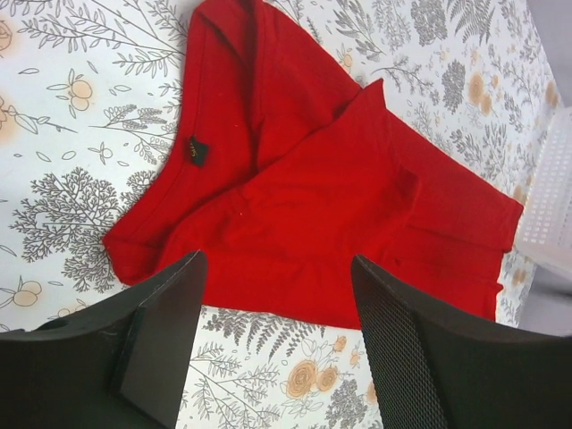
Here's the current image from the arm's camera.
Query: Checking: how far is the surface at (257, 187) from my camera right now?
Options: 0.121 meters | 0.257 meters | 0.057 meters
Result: 0.257 meters
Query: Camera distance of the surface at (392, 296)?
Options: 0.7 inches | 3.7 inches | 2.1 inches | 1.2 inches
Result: 3.7 inches
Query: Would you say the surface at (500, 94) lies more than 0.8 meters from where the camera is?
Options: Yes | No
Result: No
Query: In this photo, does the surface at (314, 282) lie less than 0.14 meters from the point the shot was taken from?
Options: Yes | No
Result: No
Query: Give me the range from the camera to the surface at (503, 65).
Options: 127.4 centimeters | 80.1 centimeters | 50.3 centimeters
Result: 50.3 centimeters
